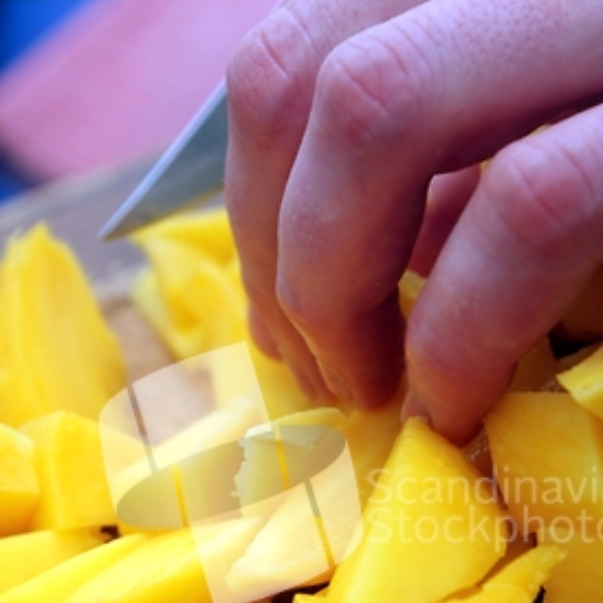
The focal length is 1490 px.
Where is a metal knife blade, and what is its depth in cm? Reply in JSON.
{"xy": [179, 172], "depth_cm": 34.1}
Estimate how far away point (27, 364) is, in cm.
33.1
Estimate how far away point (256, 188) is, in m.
0.27
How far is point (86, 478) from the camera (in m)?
0.29
